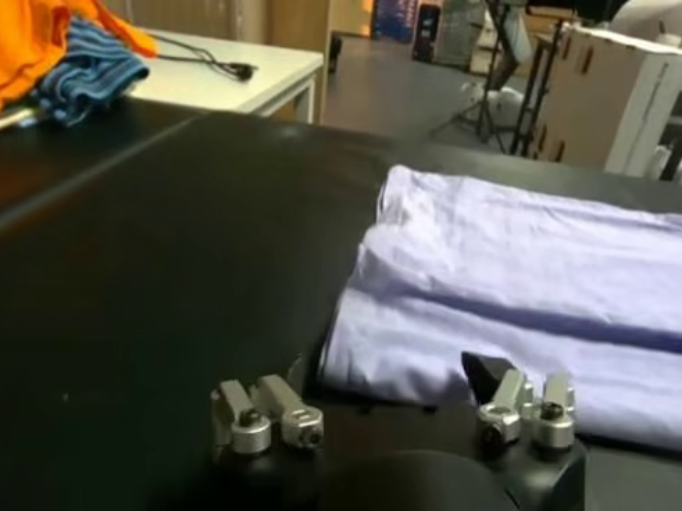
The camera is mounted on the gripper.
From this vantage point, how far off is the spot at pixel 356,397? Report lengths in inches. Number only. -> 8.7
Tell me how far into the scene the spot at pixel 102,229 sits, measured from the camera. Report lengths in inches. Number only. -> 13.4
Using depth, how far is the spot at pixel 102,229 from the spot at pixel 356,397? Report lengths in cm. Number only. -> 23.4
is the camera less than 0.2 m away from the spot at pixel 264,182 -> No.
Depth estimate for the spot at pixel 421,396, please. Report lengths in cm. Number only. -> 23.1
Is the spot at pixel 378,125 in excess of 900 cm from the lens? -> No.
